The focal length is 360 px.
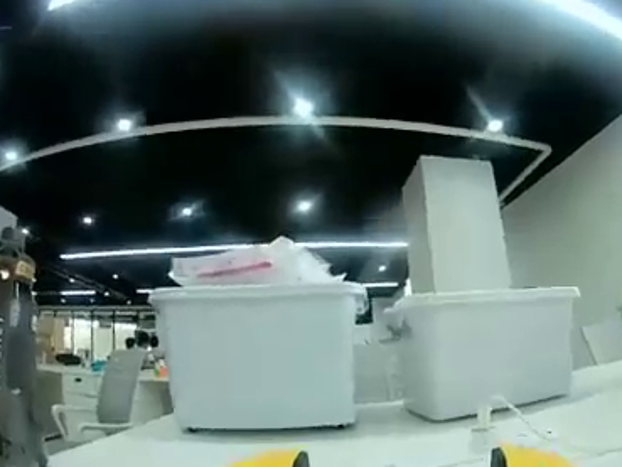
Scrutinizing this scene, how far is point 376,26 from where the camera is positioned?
7.063 feet

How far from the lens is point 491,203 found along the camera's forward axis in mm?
3042

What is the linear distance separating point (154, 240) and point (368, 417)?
518.9cm

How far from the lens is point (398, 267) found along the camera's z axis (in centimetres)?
555.5

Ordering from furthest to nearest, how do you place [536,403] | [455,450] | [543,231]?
[543,231], [536,403], [455,450]

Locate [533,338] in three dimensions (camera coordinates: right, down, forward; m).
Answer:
(0.436, 0.204, 0.582)

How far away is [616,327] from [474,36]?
210.9 centimetres

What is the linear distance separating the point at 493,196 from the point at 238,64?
2.574m

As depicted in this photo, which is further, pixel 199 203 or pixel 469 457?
pixel 199 203

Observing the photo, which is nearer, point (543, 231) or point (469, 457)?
point (469, 457)

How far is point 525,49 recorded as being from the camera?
2.037m

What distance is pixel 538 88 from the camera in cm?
233.9

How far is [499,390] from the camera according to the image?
56.6cm

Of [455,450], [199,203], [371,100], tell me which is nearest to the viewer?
[455,450]

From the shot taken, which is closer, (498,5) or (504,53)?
(498,5)

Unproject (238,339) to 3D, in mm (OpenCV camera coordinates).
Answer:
(-142, 191, 637)

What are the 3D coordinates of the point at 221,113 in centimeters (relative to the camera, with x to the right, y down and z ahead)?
(-85.2, -108.1, 305.1)

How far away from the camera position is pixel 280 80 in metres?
2.698

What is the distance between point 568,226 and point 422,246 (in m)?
1.596

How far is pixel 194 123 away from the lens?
9.650ft

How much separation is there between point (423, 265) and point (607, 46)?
251.4 centimetres

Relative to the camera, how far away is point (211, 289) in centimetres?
64.9

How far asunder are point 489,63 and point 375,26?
92.4 centimetres
